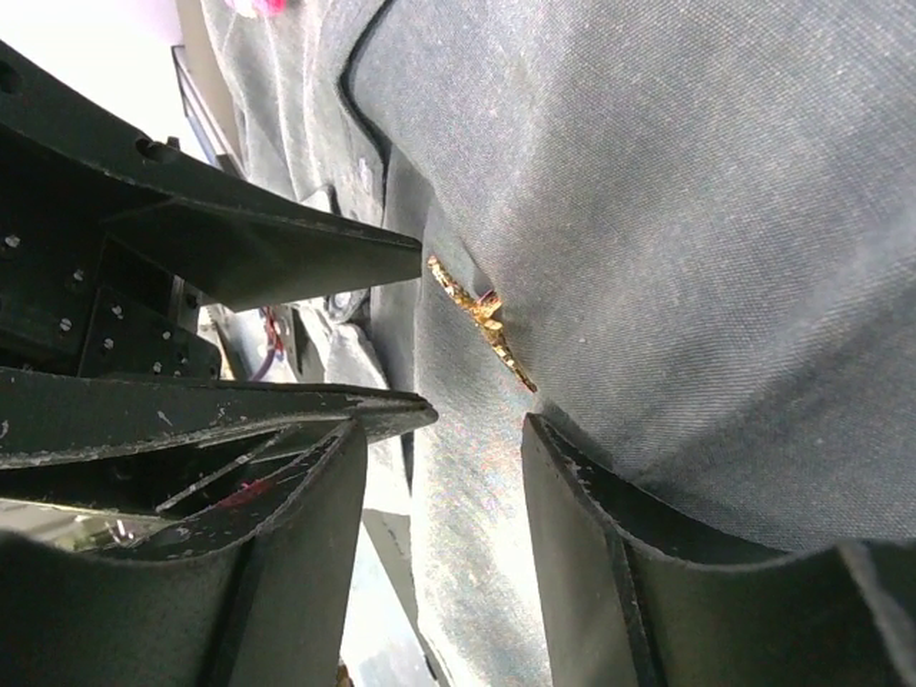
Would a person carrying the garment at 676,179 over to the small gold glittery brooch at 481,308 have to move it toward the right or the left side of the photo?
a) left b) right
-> a)
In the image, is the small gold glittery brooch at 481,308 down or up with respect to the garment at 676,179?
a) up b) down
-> b)
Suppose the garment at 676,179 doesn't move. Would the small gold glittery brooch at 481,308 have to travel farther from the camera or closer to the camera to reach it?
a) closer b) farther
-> a)
